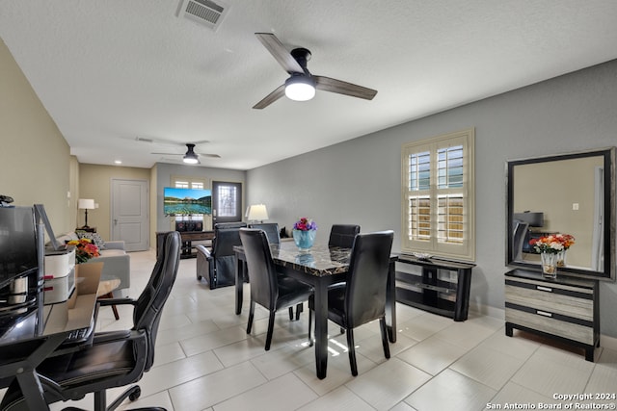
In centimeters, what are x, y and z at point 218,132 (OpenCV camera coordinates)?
(-150, -122, 450)

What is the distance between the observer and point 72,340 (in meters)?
1.10

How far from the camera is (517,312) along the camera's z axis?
8.45 ft

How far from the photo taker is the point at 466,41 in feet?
6.78

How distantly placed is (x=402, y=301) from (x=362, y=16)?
125 inches

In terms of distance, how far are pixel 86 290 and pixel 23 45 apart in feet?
6.41

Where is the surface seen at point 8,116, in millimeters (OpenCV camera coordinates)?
(-2487, -735, 2242)

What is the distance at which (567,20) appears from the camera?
72.6 inches

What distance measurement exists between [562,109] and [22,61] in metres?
4.91

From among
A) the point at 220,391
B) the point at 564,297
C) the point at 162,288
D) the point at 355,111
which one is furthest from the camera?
the point at 355,111

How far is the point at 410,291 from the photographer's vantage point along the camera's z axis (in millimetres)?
3736

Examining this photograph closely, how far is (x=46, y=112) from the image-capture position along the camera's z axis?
137 inches

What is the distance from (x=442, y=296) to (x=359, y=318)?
1991 mm

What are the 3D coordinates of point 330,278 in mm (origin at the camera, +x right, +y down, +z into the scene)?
(165, 557, 2057)

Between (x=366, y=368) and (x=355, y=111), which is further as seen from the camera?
(x=355, y=111)

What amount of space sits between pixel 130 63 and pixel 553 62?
368 centimetres

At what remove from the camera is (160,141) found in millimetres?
5070

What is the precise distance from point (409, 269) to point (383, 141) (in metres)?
2.04

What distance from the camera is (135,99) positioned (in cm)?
313

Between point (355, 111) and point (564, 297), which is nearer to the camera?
point (564, 297)

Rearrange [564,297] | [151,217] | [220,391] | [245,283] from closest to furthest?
1. [220,391]
2. [564,297]
3. [245,283]
4. [151,217]

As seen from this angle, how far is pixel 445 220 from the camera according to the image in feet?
11.6
